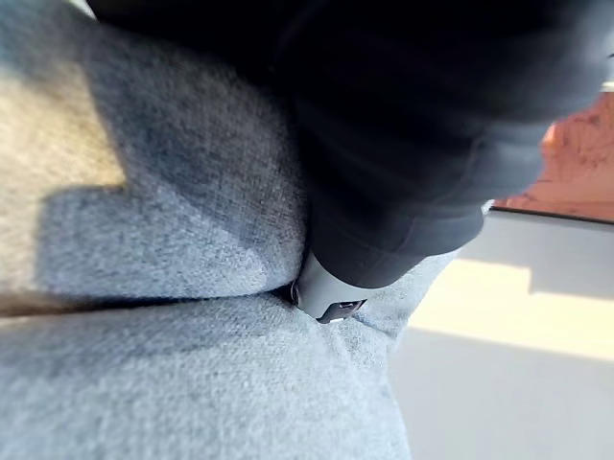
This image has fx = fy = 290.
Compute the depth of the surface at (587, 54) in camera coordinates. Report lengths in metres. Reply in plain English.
It's roughly 0.039 m from the lens.
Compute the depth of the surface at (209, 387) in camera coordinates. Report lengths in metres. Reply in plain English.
It's roughly 0.074 m from the lens.
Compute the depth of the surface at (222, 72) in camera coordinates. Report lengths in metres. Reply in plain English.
It's roughly 0.061 m from the lens.
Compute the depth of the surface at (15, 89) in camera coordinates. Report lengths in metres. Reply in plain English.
It's roughly 0.051 m from the lens.
